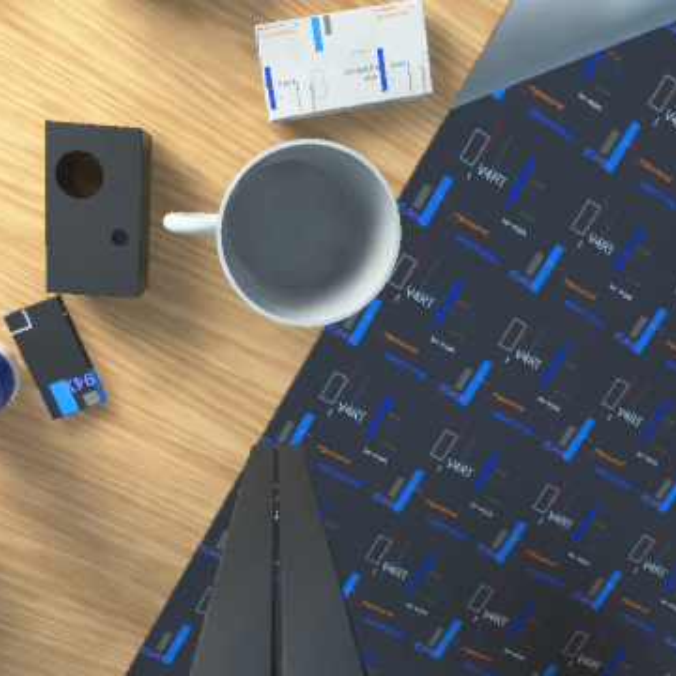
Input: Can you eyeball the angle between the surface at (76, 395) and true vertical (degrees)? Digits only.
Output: 90
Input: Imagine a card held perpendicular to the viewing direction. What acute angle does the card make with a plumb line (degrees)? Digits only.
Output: 75
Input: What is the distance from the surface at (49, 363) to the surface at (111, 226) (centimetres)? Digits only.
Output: 11.5
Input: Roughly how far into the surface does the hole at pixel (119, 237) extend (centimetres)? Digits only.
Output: 0.6
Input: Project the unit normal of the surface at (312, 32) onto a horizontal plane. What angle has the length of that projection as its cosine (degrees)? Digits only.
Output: 90
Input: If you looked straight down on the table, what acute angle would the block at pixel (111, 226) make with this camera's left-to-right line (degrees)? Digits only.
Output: 85
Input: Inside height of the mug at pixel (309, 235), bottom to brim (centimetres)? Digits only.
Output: 11.5
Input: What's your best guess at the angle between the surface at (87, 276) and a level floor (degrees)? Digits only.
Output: 0
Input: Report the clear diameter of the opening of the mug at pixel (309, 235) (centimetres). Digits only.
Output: 9.3
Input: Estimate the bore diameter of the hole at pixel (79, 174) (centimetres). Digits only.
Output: 2.9
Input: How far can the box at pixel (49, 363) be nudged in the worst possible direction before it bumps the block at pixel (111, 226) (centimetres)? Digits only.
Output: 0.8
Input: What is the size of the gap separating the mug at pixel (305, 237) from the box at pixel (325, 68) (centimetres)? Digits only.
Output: 2.2
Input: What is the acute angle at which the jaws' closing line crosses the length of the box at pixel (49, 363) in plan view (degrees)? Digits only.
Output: 70
